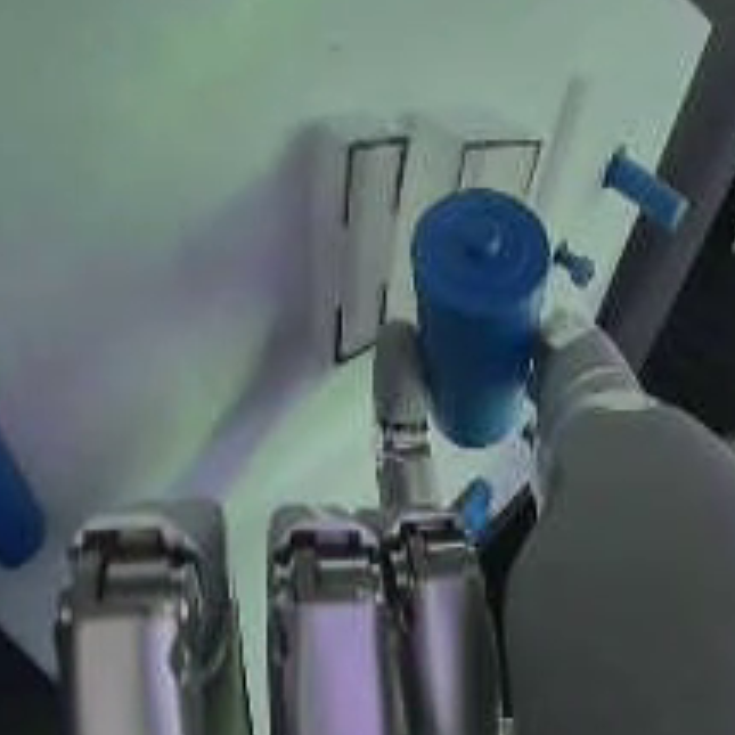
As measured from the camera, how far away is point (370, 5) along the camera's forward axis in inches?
4.06

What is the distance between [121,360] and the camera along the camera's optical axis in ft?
0.34

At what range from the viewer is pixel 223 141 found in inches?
3.90

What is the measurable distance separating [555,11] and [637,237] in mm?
245

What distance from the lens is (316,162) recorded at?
4.58 inches

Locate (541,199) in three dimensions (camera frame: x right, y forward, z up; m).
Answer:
(0.073, 0.188, 0.061)

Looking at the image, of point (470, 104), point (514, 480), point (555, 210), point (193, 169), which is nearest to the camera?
point (193, 169)

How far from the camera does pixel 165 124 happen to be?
0.09m

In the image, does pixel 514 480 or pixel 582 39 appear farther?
pixel 514 480

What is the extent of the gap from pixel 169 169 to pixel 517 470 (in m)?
0.37

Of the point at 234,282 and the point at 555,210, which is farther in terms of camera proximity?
the point at 555,210

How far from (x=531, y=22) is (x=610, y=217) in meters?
0.15

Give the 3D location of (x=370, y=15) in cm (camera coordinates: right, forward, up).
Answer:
(-0.3, 10.5, 6.9)

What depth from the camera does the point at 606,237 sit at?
265 millimetres

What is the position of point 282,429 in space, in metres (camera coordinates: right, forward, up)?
(-0.029, 0.155, -0.016)

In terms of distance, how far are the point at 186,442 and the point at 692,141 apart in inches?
15.81

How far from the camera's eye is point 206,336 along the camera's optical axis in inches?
4.72

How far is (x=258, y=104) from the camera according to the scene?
0.10 m

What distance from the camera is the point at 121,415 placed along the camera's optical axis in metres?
0.11

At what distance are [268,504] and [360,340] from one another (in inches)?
2.45

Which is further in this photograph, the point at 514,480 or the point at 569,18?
the point at 514,480

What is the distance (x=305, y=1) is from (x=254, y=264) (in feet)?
0.17

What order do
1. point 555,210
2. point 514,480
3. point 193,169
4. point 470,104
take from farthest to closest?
point 514,480 > point 555,210 > point 470,104 > point 193,169
